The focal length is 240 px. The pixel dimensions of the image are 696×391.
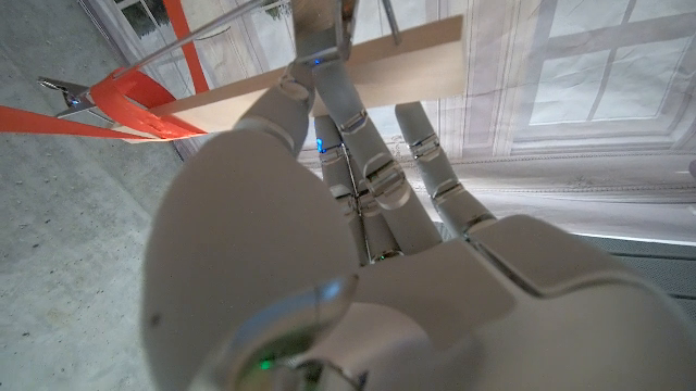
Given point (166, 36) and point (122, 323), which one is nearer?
point (166, 36)

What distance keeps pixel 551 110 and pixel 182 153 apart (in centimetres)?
106.3

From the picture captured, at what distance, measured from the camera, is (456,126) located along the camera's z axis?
1.717ft

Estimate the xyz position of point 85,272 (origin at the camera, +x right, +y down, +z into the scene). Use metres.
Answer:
(-0.707, 0.178, 0.666)

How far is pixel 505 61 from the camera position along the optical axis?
42.8 centimetres

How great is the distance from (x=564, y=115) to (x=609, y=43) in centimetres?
10.7

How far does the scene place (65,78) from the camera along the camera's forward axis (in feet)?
2.072

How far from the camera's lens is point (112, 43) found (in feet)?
2.178

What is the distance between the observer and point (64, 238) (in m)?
0.628

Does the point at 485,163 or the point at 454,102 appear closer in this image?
the point at 454,102

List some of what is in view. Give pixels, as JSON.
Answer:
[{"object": "stick", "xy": [319, 37]}, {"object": "small metal clip", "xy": [67, 98]}]

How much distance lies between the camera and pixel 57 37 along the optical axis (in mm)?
616

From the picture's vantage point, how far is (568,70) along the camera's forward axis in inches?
16.12

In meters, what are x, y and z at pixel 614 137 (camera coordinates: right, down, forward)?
(0.500, -0.109, 0.445)

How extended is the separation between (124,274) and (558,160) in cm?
118.6

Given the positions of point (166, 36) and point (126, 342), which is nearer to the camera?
point (166, 36)

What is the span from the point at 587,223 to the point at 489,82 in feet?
1.316

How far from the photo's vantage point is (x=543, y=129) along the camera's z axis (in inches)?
18.73
